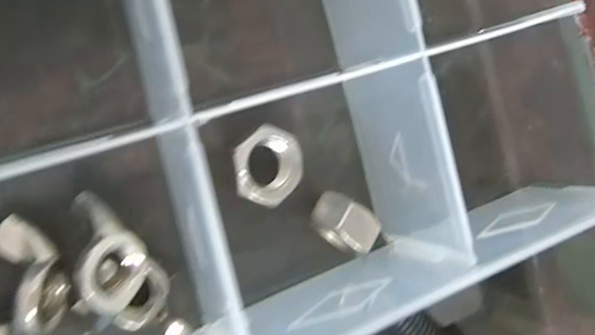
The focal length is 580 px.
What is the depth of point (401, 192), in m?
0.203
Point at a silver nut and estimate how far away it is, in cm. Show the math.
Pixel: (342, 220)
Edges: (314, 207), (376, 241)
Size in the image = √((376 − 314)² + (241 − 207)²) = 71 px
Physical size ≈ 2.5 cm
Distance from the camera = focal length × physical size / size in the image = 580 × 2.5 / 71 = 20.4 cm
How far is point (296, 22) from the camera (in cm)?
22.0
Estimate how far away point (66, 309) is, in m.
0.178
